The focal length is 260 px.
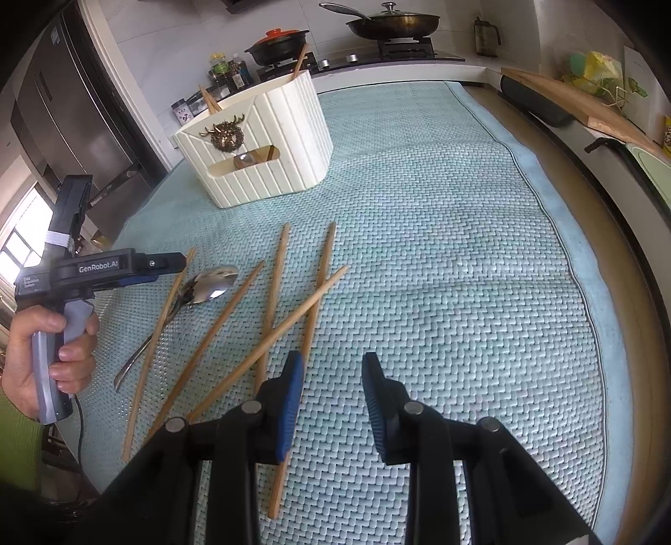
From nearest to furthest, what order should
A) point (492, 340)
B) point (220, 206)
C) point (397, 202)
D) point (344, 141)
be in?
point (492, 340)
point (397, 202)
point (220, 206)
point (344, 141)

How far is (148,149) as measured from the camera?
653 mm

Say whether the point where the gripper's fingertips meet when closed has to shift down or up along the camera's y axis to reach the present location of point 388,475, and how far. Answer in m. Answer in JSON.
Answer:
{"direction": "down", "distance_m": 0.066}

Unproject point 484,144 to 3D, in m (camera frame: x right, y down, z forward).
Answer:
(0.200, -0.190, 0.254)

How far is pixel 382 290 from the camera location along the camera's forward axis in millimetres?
185

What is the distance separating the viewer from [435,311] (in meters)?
0.161

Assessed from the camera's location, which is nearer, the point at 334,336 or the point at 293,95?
the point at 334,336

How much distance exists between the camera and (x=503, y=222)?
18.4 centimetres

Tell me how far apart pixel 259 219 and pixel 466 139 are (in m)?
0.295

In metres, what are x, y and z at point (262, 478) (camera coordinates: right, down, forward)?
(-0.044, 0.119, 0.128)

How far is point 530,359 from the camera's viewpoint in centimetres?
12.4

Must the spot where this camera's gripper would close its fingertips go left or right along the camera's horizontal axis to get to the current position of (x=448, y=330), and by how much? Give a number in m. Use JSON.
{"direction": "right", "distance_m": 0.074}

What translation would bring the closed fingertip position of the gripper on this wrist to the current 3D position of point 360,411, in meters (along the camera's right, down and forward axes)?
(0.016, 0.035, 0.011)

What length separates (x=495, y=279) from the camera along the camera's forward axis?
0.164 metres

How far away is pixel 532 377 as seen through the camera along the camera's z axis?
0.118 meters

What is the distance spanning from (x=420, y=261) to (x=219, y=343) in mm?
173

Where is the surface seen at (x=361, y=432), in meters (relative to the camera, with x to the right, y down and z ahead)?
(0.017, 0.083, 0.133)

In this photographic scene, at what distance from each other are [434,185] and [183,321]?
285mm

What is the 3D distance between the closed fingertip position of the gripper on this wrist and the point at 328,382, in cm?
3.5

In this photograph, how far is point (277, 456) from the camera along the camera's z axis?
0.061 meters

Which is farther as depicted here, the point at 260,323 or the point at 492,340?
the point at 260,323

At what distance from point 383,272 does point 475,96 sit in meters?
0.526

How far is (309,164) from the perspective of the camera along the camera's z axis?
0.258 meters

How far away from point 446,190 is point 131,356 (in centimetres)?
37.3

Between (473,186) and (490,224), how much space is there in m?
0.061

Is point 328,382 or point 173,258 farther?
point 173,258

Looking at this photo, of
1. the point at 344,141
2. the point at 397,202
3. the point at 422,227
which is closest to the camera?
the point at 422,227
